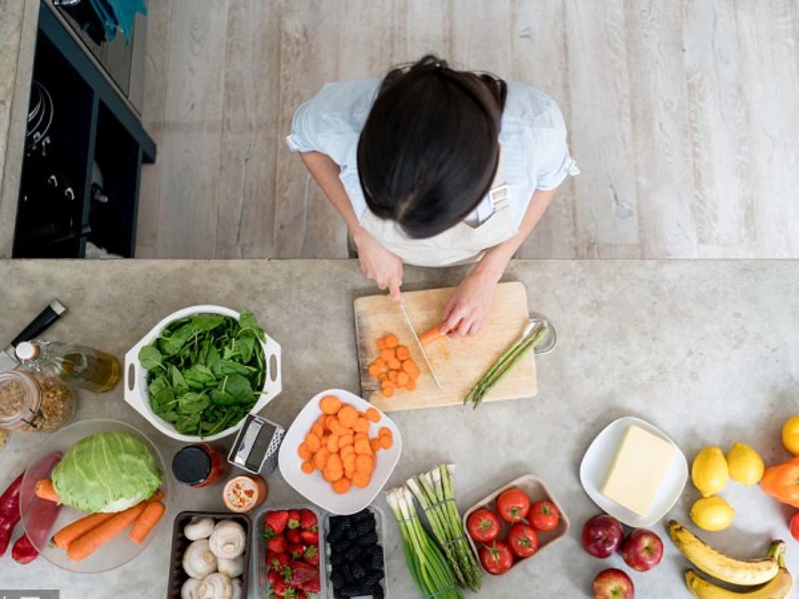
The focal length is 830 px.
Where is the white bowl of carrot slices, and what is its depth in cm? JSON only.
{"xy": [340, 451], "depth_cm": 151.6}
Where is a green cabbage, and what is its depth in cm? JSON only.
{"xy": [107, 473], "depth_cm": 141.8}
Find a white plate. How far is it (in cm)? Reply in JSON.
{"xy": [316, 478], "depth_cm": 153.3}
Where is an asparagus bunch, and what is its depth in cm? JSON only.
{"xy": [446, 522], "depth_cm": 154.8}
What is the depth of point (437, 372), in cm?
162.3
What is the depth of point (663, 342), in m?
1.627
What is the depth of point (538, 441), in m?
1.599
